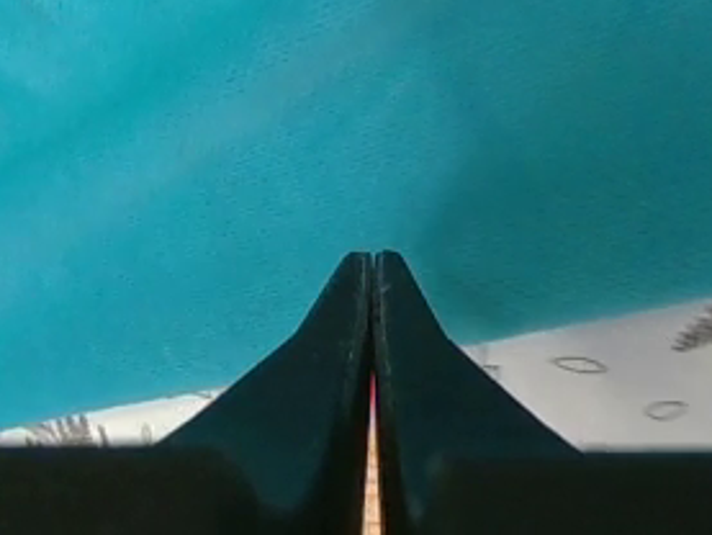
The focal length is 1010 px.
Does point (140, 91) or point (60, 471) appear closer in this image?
point (60, 471)

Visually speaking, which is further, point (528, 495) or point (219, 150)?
point (219, 150)

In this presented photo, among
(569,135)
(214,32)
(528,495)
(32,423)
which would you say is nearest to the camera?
(528,495)

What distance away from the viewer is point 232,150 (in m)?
0.18

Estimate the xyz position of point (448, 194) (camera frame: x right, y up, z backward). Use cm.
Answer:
(1.5, 1.2, -16.0)

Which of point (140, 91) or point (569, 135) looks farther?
point (140, 91)

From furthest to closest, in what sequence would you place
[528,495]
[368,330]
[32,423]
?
[32,423], [368,330], [528,495]

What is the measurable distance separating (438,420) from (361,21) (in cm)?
8.1

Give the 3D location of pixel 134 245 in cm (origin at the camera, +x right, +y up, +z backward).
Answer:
(-4.2, 0.4, -19.5)

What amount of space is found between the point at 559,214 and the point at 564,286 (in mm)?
13

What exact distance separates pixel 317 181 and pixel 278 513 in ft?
0.42

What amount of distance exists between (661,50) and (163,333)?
113mm

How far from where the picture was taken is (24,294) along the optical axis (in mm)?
216

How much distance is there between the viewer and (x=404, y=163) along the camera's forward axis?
0.16 m

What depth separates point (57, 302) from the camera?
21.1 cm

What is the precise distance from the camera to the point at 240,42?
0.17m

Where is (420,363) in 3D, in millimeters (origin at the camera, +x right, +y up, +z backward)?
(6, -9, -101)

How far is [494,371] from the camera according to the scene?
17.8 cm

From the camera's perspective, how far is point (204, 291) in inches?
7.53

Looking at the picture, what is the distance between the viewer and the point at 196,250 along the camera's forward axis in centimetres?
18.9

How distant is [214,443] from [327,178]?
92mm

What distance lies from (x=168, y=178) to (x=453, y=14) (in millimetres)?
68

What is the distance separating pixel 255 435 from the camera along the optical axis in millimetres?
84
